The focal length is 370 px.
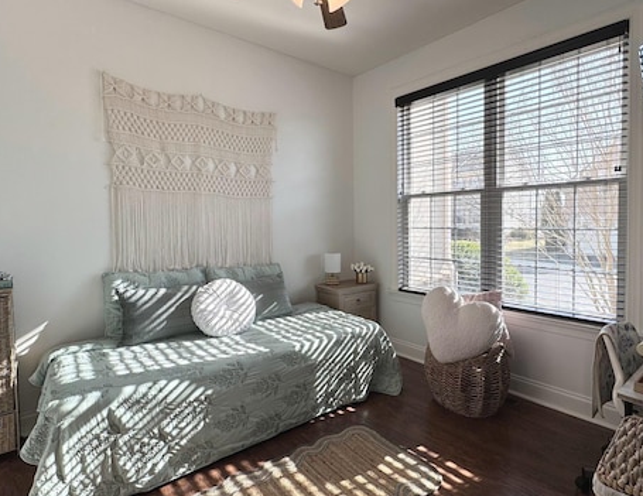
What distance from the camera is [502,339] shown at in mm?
2505

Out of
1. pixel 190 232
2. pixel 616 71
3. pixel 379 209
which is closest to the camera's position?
pixel 616 71

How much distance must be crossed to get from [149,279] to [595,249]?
305 cm

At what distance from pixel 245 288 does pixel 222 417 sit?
101 cm

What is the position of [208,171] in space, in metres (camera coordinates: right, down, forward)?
(-0.90, -0.63, 3.09)

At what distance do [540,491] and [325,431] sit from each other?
3.95ft

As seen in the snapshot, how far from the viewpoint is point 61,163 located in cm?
258

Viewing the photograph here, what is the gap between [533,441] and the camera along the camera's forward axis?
2146mm

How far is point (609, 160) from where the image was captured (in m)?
2.16

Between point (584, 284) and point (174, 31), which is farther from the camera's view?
point (174, 31)

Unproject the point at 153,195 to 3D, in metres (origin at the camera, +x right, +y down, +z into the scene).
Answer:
(-1.24, -0.40, 2.88)

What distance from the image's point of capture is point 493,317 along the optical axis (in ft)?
7.83

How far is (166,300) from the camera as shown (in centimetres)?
268

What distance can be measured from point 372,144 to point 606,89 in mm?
2092

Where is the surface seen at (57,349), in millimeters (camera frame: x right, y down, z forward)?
(-1595, 614, 2438)

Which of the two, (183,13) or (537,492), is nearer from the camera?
(537,492)

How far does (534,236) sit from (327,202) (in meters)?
2.00

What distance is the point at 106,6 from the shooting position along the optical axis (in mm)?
2656

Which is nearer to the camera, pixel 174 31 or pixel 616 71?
pixel 616 71

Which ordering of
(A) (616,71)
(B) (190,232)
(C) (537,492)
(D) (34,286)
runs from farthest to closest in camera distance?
(B) (190,232) > (D) (34,286) > (A) (616,71) > (C) (537,492)

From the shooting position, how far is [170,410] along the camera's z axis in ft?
6.49

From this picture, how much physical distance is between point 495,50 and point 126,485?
139 inches

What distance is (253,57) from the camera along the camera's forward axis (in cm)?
331
